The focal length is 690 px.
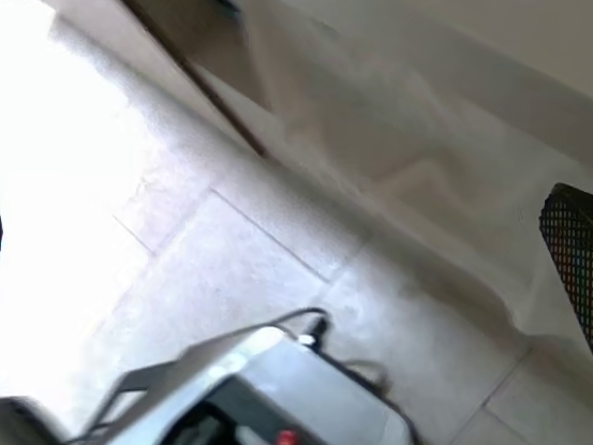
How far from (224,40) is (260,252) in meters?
0.496

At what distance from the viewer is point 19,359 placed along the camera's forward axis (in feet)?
5.059

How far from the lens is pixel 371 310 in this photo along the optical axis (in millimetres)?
1274

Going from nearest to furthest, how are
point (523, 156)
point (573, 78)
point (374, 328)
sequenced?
point (573, 78), point (523, 156), point (374, 328)

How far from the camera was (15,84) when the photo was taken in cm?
182.1

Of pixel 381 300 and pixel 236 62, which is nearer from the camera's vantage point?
pixel 236 62

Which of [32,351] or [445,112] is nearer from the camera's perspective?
[445,112]

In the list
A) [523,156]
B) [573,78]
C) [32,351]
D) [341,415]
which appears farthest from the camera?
[32,351]

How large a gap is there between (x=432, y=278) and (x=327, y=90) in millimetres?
458

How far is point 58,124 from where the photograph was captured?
5.639ft

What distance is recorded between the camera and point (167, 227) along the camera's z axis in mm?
1503

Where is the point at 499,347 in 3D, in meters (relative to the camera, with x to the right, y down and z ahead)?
(0.327, 0.204, 1.173)

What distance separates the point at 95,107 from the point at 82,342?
58.0cm

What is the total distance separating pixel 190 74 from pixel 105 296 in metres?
0.661

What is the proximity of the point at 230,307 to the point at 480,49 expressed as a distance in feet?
3.532

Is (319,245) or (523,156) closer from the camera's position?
(523,156)

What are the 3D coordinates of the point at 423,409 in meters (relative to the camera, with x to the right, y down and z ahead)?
(0.209, 0.312, 1.189)

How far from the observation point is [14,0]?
1.914 m

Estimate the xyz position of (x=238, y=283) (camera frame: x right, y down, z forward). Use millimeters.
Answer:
(-117, 121, 1397)

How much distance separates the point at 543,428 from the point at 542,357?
0.108m

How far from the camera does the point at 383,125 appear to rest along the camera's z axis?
0.884m

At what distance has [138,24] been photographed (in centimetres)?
92.0

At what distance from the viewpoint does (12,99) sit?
1810 mm
